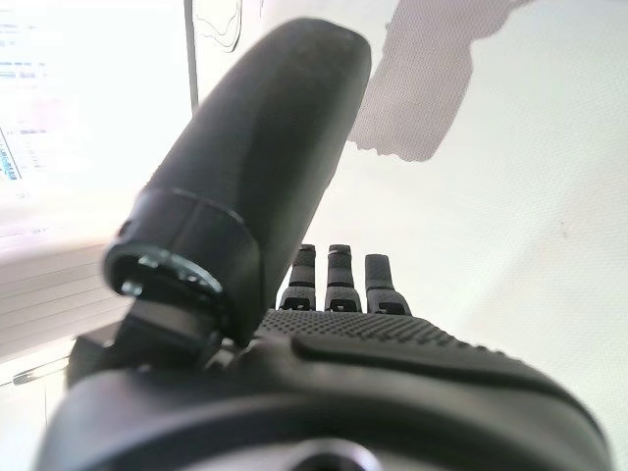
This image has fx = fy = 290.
The z-distance from the camera to the surface at (162, 342) is 2 inches.
Taking depth into account, the surface at (265, 98) and the surface at (141, 335) are 2 inches apart.
Measured point to point, the surface at (233, 212) and the surface at (590, 398) are 13 inches apart.
The depth at the surface at (233, 212) is 2 inches.
From the lens, the surface at (139, 242) is about 2 inches away.
The distance from the camera to the surface at (590, 398) is 9 inches.
